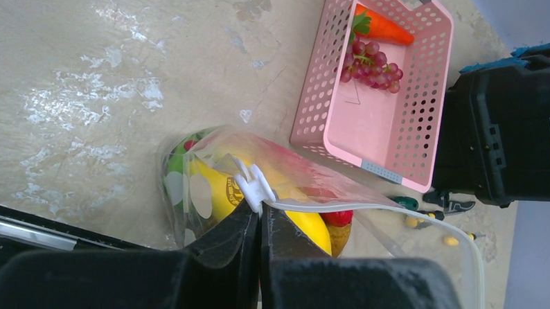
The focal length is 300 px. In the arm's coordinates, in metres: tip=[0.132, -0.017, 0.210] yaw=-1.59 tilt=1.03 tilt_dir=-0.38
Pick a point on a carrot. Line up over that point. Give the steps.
Carrot: at (386, 31)
Spot straight below the gripper: (173, 180)
Error right in the image ≈ 0.302 m
Error up in the image ≈ 0.231 m
Image right, in the arm's axes = (cos(yaw), sin(yaw)) = (cos(-1.59), sin(-1.59)) = (-0.019, -1.000)
Image up, in the arm's axes = (-sin(yaw), cos(yaw)) = (1.000, -0.019)
Move = error right × image right + error up × image up = 0.302 × (-0.019, -1.000) + 0.231 × (1.000, -0.019) = (0.225, -0.306) m
Goal = tip + move = (0.132, -0.017) + (0.225, -0.306) = (0.357, -0.323) m
Distance to move = √(0.225² + (-0.306)²) = 0.380 m
Already lined up (within 0.02 m)? 0.380 ≥ 0.02, so no
